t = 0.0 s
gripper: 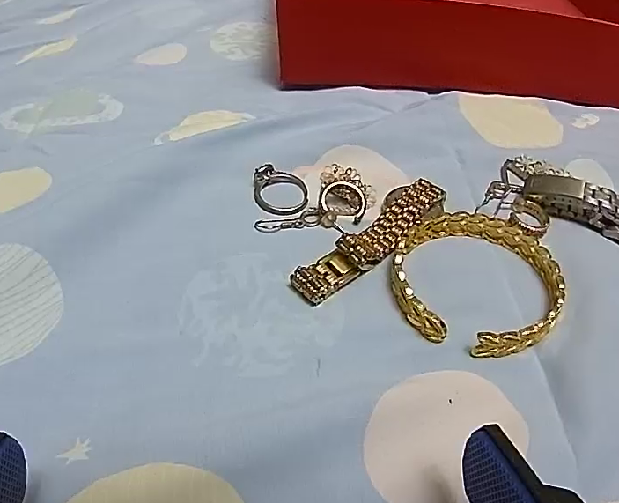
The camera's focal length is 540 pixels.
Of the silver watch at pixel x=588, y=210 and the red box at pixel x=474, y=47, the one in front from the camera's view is the silver watch.
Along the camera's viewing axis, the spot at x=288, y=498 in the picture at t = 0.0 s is 12.5 centimeters out.
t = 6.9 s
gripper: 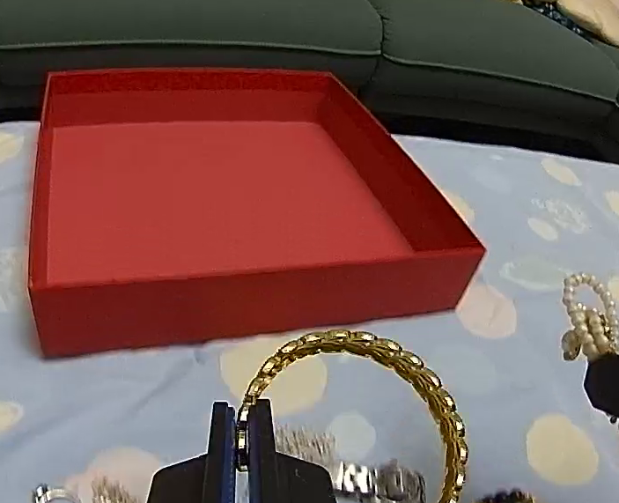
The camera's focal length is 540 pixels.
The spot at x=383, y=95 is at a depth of 106.5 centimeters.
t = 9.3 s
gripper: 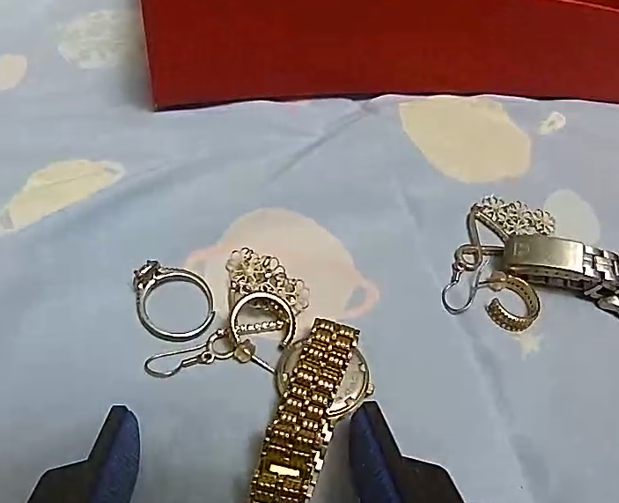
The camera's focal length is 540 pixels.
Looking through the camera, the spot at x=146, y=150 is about 17.5 centimeters away.
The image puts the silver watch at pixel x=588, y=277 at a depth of 14.9 centimeters.
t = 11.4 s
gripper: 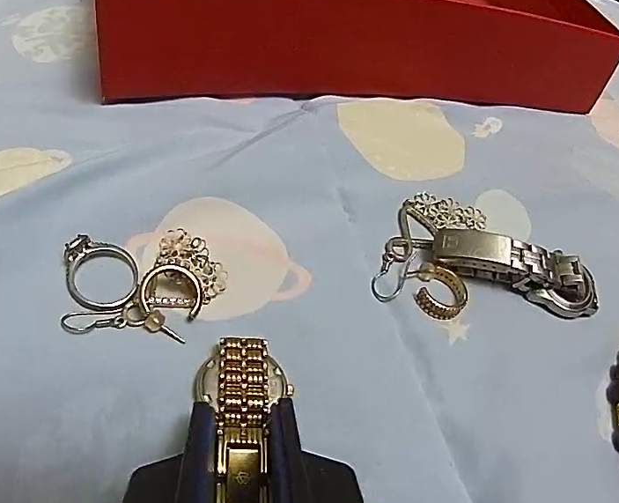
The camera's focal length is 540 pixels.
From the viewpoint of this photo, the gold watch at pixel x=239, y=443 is 11.5 centimeters away.
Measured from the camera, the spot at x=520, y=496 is 12.8 centimeters away.
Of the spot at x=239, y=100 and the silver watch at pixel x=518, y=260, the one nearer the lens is the silver watch at pixel x=518, y=260.
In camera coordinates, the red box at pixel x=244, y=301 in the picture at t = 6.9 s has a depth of 25.7 centimeters.
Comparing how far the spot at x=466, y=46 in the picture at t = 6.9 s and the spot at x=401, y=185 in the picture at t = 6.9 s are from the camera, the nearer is the spot at x=401, y=185 in the picture at t = 6.9 s.
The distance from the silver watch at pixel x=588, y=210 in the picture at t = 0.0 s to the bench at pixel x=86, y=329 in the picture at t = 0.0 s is 18.7 centimeters.
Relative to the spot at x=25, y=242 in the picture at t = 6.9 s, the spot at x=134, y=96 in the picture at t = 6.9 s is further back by 11.0 centimeters.
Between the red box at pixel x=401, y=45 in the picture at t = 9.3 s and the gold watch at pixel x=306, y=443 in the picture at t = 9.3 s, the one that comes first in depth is the gold watch.
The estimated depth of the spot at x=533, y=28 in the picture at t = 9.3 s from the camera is 18.7 centimeters.
